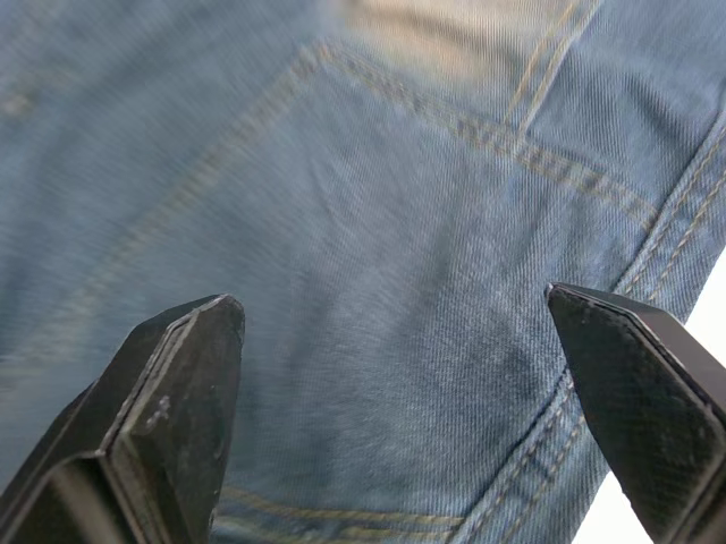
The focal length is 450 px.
Question: Which one is more distant from the lens: pixel (418, 449) or pixel (91, 228)?
Answer: pixel (91, 228)

Question: Report the depth value at pixel (82, 102). A rough figure will do.
Answer: 18 cm

Question: What's the range from the camera to pixel (560, 92)? A rough figure will do.
Answer: 16 cm

Question: Judging by depth only, is pixel (208, 398) nearer to the viewer than pixel (647, 256)? (Y/N)
Answer: Y

